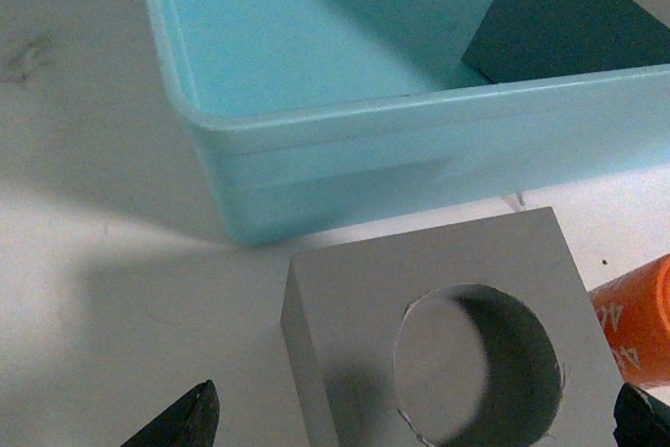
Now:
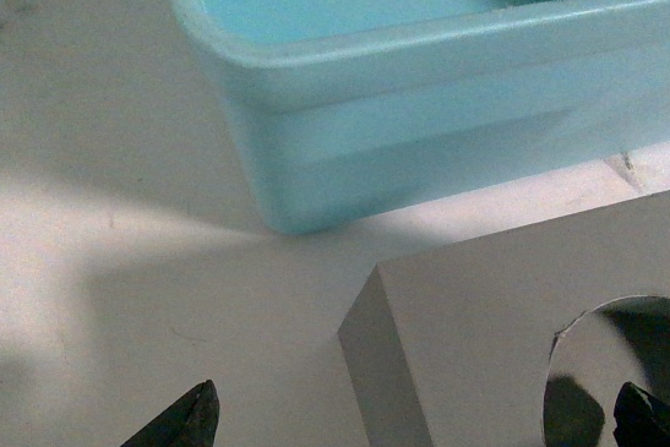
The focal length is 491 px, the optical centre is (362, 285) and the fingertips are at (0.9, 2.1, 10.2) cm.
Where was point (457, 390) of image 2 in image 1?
[337, 334]
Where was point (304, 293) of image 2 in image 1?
[256, 288]
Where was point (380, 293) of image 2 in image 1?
[292, 273]
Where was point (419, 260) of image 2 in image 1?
[321, 252]
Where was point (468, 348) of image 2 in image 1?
[348, 309]
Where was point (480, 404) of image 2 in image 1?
[352, 344]
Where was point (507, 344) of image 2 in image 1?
[374, 308]
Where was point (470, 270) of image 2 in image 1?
[355, 260]
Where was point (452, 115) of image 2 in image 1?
[362, 160]
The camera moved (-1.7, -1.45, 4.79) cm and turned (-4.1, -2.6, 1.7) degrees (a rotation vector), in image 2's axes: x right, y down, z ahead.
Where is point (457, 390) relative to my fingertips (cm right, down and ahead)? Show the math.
Match in image 1: (337, 334)
Lens distortion: small
With the camera's turn undone = (337, 334) rotated by (4.1, 2.6, -1.7) degrees = (360, 299)
Disparity in x = 360 - 457 = -97 px
Pixels from centre = 360 - 362 = -2 px
Depth = (focal length * move right - pixels from centre * move ahead) / disparity = (491 * (-1.7) - (-2) * 4.79) / (-97) = (-834.7 - (-9.58)) / (-97) = -825.12 / (-97) = 8.5 cm
Right of the camera = (x - centre x) * depth / focal length = (457 - 362) * 8.5 / 491 = 1.6 cm
Down from the camera = (y - centre y) * depth / focal length = (390 - 285) * 8.5 / 491 = 1.8 cm
From the fingertips = (right, down, depth) - fingertips = (1.6, 1.8, 8.5) - (0.9, 2.1, 10.2) = (0.7, -0.3, -1.7) cm
Is that point where the fingertips would close? maybe
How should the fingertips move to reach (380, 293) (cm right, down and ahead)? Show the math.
Match in image 1: (292, 273)
Lens distortion: small
With the camera's turn undone = (292, 273) rotated by (4.1, 2.6, -1.7) degrees = (314, 240)
Disparity in x = 314 - 380 = -66 px
Pixels from centre = 314 - 362 = -48 px
Depth = (focal length * move right - pixels from centre * move ahead) / disparity = (491 * (-1.7) - (-48) * 4.79) / (-66) = (-834.7 - (-229.92)) / (-66) = -604.78 / (-66) = 9.2 cm
Right of the camera = (x - centre x) * depth / focal length = (380 - 362) * 9.2 / 491 = 0.3 cm
Down from the camera = (y - centre y) * depth / focal length = (293 - 285) * 9.2 / 491 = 0.1 cm
From the fingertips = (right, down, depth) - fingertips = (0.3, 0.1, 9.2) - (0.9, 2.1, 10.2) = (-0.6, -2.0, -1.0) cm
Is that point where the fingertips would close? no
